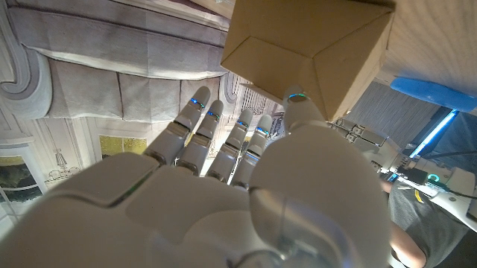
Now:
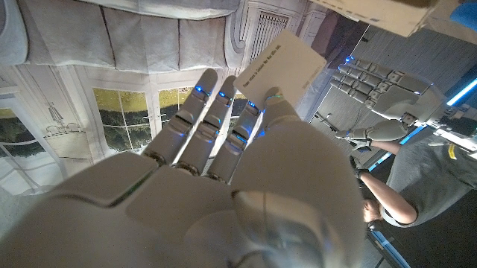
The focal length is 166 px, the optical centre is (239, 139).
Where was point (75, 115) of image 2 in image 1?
[79, 159]
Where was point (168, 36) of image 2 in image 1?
[171, 93]
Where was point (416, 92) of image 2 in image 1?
[376, 144]
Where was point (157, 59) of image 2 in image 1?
[160, 110]
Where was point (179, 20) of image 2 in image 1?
[181, 81]
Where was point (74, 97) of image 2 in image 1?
[80, 144]
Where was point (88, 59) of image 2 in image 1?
[99, 111]
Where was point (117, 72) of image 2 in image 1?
[123, 122]
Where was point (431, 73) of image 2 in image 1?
[405, 114]
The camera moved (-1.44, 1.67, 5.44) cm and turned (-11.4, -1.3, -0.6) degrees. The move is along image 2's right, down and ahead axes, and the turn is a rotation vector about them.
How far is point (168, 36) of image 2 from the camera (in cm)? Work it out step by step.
Match in image 1: (171, 93)
Lens distortion: small, but non-square pixels can throw off triangulation
Depth by eye: about 49.3 cm
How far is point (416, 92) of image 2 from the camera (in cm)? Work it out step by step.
Match in image 1: (376, 144)
Lens distortion: small
Corrected for the turn = (376, 144) rotated by (11.4, 1.3, 0.6) degrees = (384, 112)
Shift in x = 384 - 416 = -32 px
Pixels from centre = 384 - 239 = 145 px
Depth = (focal length * move right - pixels from centre * move ahead) / shift = (166 * (-1.44) - 145 * 5.44) / (-32) = (-239.04 - 788.8) / (-32) = -1027.84 / (-32) = 32.1 cm
